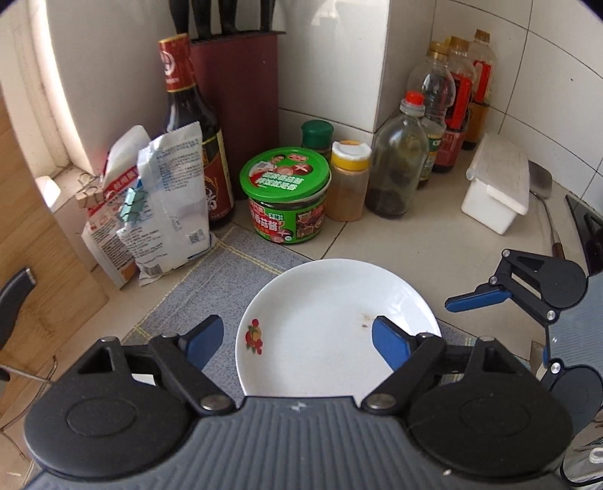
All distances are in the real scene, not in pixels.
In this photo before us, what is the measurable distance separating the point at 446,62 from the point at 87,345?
0.577m

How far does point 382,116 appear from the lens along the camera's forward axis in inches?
12.85

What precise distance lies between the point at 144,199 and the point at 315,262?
0.610 ft

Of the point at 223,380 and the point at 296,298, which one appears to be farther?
the point at 296,298

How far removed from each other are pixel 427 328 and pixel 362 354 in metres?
0.068

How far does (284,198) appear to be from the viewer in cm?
28.4

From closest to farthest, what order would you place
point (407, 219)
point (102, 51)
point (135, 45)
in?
1. point (102, 51)
2. point (135, 45)
3. point (407, 219)

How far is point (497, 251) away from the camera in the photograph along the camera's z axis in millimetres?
347

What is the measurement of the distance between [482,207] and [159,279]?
467 millimetres

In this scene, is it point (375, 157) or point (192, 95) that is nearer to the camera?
point (192, 95)

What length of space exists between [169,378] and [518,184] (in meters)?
0.489

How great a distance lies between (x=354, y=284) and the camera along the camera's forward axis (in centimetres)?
27.9

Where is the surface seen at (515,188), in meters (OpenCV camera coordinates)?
(0.333, -0.098, 0.326)

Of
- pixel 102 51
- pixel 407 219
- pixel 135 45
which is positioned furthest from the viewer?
pixel 407 219

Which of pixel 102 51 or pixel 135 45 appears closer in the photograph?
pixel 102 51

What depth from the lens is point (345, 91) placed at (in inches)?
12.18

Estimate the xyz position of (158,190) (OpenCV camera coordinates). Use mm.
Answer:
(-143, -64, 256)

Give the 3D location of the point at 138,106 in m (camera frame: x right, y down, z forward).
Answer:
(-0.202, -0.185, 0.278)

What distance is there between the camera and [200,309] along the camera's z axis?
28.6 cm

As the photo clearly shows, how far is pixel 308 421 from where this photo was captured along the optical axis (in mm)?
52

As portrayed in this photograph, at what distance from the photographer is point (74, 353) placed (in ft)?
0.775

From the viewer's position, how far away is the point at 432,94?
0.311m

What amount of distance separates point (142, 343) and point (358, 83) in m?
0.389
